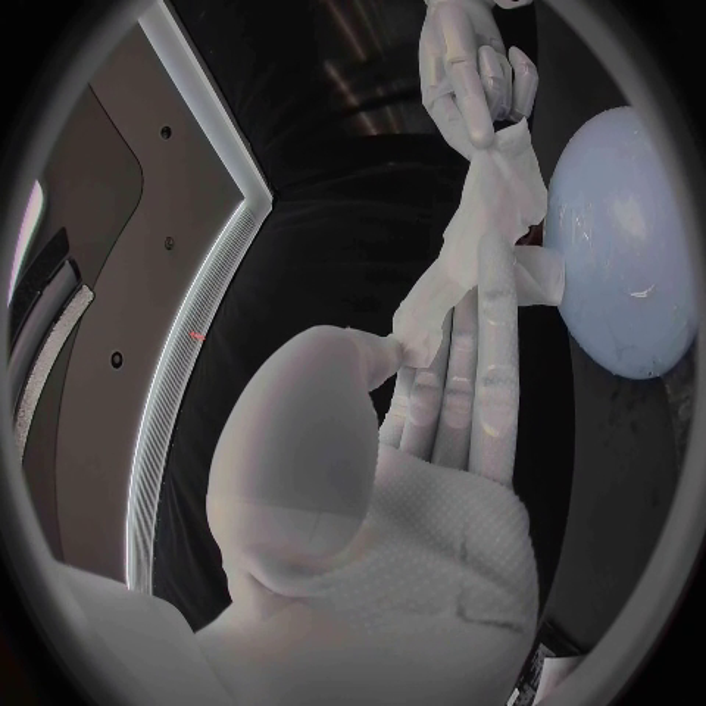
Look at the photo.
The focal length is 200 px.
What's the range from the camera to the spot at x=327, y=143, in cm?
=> Around 101.4 centimeters.
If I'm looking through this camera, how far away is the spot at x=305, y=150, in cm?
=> Close to 107.6 centimeters.
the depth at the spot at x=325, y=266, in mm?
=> About 973 millimeters from the camera.
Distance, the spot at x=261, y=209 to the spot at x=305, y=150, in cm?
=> About 51.0 centimeters, straight-line.
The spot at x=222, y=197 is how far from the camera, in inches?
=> Roughly 41.5 inches.
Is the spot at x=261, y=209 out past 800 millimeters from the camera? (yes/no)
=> Yes
